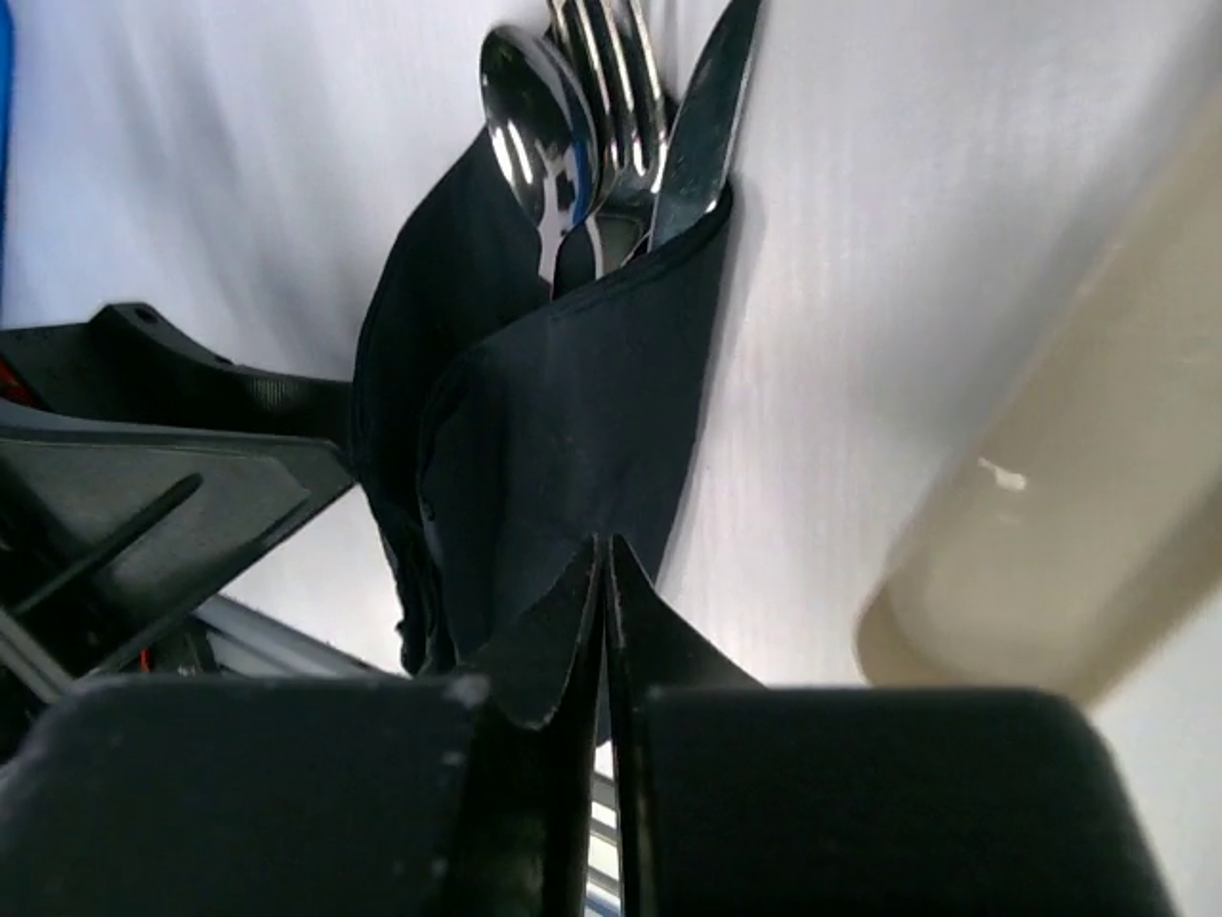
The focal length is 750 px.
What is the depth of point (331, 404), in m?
0.253
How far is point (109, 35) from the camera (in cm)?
28.3
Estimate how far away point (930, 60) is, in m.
0.138
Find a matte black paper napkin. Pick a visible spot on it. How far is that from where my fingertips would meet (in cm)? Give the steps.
Where the fingertips would meet: pixel (599, 548), depth ≈ 14.9 cm
Matte black paper napkin: pixel (524, 425), depth ≈ 21.5 cm
Ahead = object depth - fingertip depth = 21.5 - 14.9 = 6.6 cm
Right of the fingertips ≈ -2.3 cm
Down from the fingertips ≈ -2.7 cm
Straight-line distance = √(ahead² + right² + down²) = √(6.6² + (-2.3)² + (-2.7)²) = 7.5 cm
